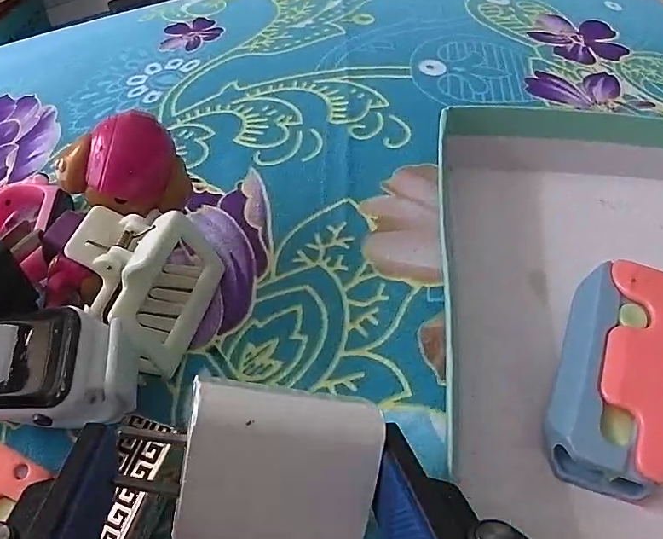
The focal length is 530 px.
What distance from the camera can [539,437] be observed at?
141 millimetres

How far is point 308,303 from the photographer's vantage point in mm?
181

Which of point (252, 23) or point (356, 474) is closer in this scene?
point (356, 474)

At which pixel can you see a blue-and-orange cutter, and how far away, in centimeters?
[622,379], 12.8 centimeters

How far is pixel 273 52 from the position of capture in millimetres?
283

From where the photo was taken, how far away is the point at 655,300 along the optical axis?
0.14m

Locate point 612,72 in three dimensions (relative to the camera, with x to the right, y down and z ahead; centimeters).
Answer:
(16.5, -11.2, 25.5)

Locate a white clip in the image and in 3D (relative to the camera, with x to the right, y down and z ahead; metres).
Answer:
(158, 289), at (-0.057, 0.006, 0.167)

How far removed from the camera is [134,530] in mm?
122

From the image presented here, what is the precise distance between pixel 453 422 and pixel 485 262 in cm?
7.5

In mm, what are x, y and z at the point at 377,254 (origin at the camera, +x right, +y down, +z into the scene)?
(17, -5, 191)

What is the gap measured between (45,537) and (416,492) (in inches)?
2.59

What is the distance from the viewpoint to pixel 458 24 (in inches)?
11.35

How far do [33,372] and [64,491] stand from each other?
0.06m

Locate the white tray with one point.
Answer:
(458,259)

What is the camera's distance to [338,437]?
103 mm

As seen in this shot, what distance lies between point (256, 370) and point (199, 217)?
8.0cm

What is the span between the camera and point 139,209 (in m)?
0.17

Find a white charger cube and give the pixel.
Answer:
(277, 477)

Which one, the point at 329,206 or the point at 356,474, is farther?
the point at 329,206
